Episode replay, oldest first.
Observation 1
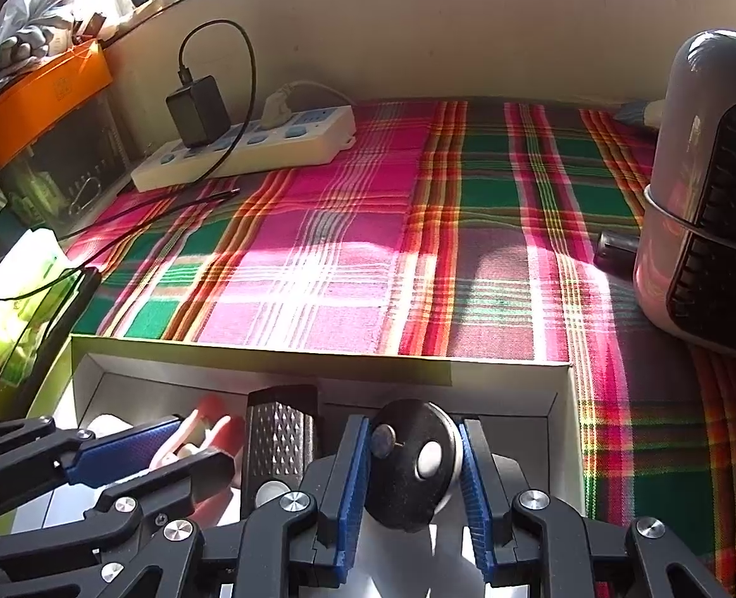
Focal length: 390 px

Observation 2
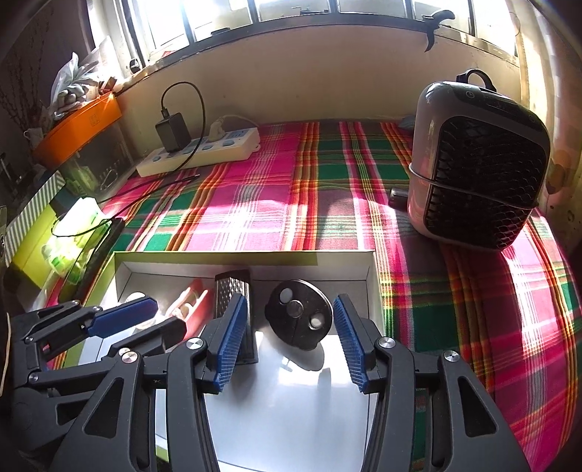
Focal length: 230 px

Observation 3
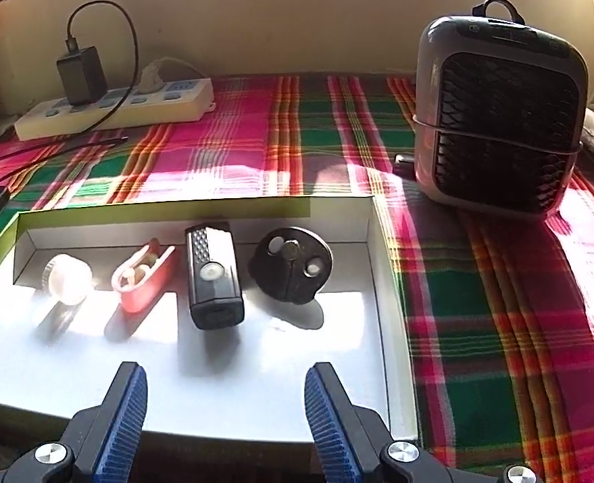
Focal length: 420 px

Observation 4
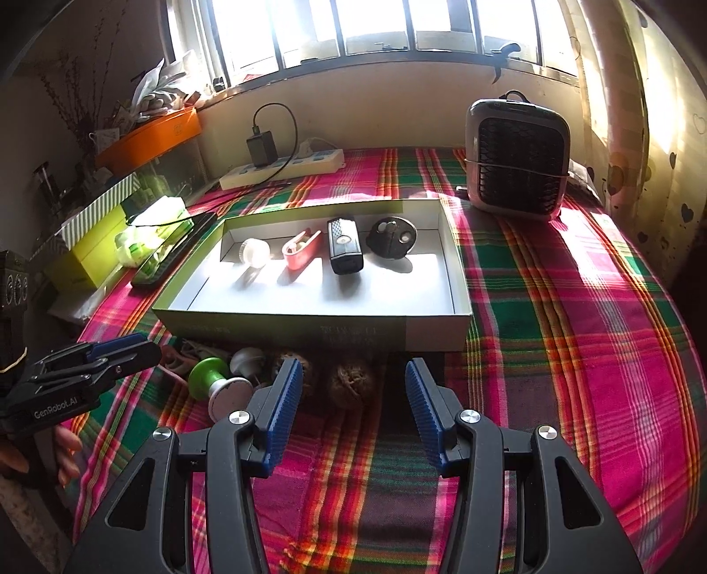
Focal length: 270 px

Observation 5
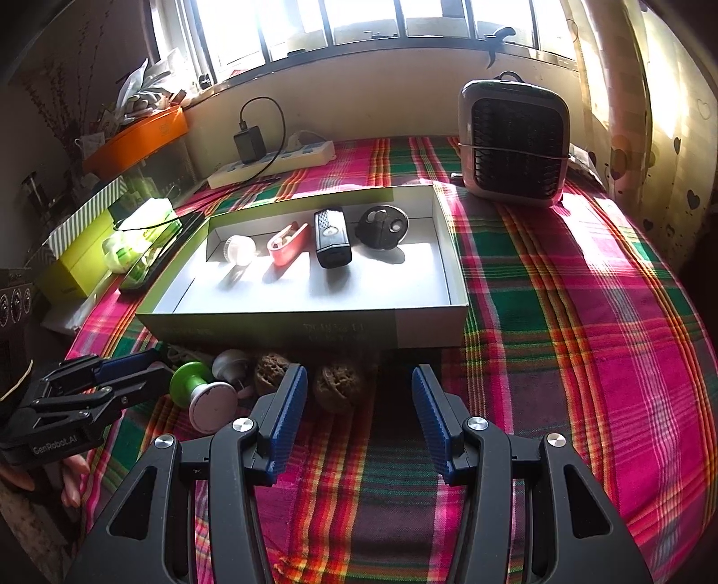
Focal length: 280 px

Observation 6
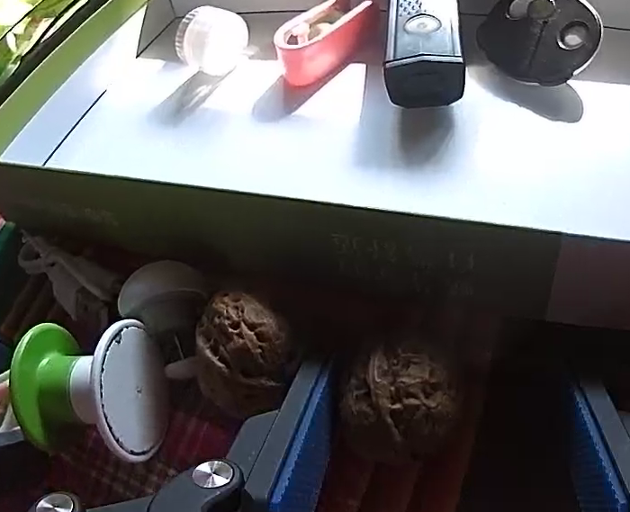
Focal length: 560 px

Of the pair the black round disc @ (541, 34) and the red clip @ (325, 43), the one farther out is the red clip.
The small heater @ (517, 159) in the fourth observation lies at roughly 8 inches from the camera.
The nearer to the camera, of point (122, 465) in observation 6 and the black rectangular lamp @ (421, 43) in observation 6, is point (122, 465) in observation 6.
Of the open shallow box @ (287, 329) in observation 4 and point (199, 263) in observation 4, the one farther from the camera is point (199, 263) in observation 4.
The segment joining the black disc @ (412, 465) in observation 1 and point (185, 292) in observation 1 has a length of 7 inches.
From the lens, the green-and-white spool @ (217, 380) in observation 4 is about 6 inches away.
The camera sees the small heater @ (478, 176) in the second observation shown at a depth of 4 inches.
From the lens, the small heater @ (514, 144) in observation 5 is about 8 inches away.
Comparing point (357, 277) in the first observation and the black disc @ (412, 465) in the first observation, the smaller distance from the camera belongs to the black disc @ (412, 465) in the first observation.
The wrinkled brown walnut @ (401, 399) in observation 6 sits 4 inches from the camera.
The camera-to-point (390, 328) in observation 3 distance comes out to 8 inches.
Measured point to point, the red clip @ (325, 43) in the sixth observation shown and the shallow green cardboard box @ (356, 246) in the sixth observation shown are 4 inches apart.
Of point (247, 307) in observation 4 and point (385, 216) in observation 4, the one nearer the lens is point (247, 307) in observation 4.
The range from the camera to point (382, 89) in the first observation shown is 15 inches.
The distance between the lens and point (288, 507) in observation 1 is 3 inches.
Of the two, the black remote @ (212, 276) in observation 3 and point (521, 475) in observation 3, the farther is the black remote @ (212, 276) in observation 3.
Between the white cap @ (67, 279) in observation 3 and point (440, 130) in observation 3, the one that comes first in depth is the white cap @ (67, 279) in observation 3.
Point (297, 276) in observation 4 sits 10 inches from the camera.
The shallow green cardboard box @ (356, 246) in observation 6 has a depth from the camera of 5 inches.
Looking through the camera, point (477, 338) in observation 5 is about 6 inches away.
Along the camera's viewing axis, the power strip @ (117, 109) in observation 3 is 16 inches out.
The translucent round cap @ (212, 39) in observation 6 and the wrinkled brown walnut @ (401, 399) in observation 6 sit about 7 inches from each other.
